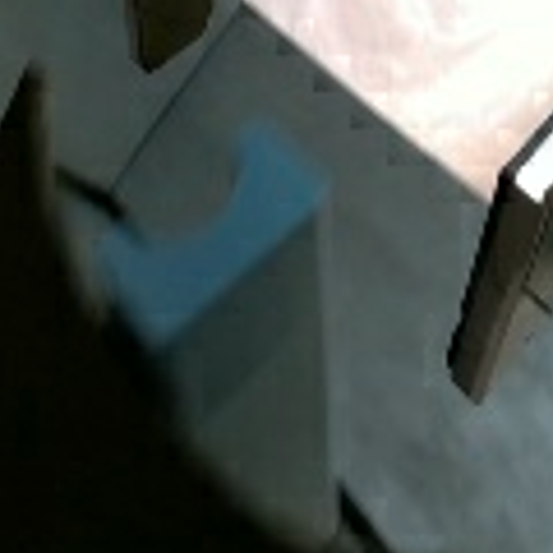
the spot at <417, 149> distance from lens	50.8 cm
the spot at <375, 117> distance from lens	52.8 cm
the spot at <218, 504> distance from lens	11.3 cm
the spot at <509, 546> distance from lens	33.1 cm
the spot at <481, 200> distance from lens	47.8 cm
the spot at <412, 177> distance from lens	48.9 cm
